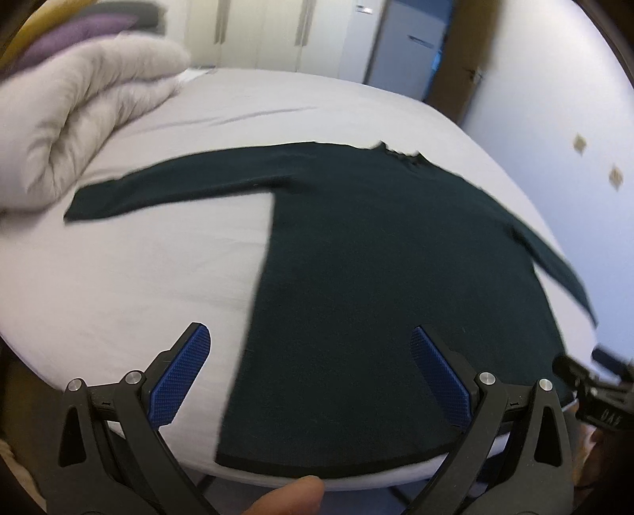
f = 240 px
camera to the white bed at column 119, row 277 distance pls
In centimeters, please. roughly 22.6 cm
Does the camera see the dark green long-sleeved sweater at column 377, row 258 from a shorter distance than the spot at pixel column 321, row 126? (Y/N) Y
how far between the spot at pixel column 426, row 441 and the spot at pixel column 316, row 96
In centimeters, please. roughly 108.8 cm
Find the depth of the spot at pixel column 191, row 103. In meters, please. roughly 0.646 m
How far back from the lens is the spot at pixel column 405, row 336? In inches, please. roughly 9.2 in
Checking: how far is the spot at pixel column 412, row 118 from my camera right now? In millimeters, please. roughly 941 mm
